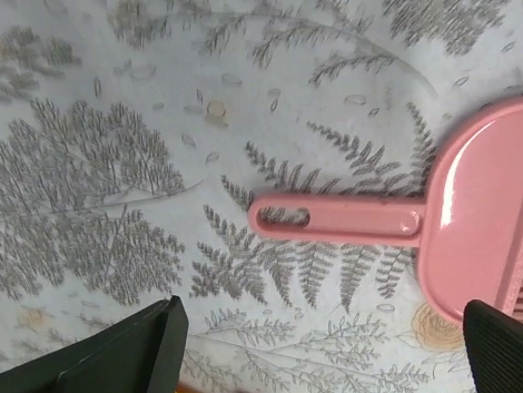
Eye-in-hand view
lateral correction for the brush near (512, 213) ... Right
